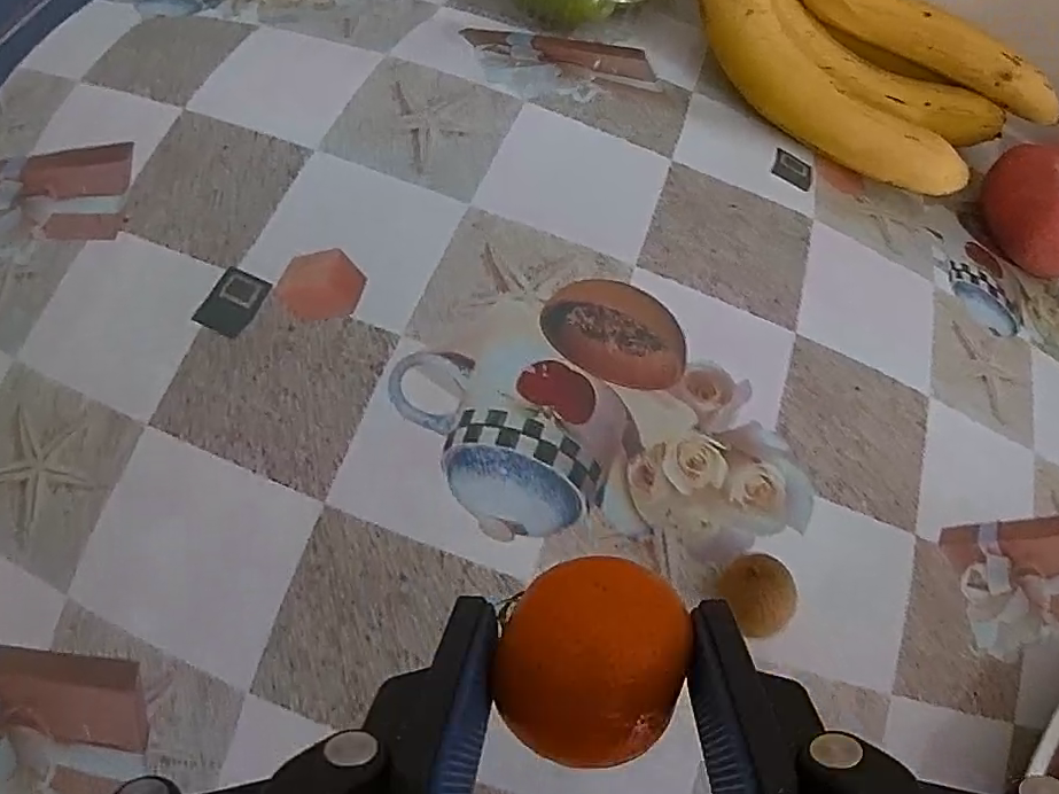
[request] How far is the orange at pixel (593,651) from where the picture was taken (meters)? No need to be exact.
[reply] The camera is 0.10 meters from the orange at pixel (593,651).
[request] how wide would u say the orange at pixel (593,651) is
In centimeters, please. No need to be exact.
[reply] 3 centimeters or so.
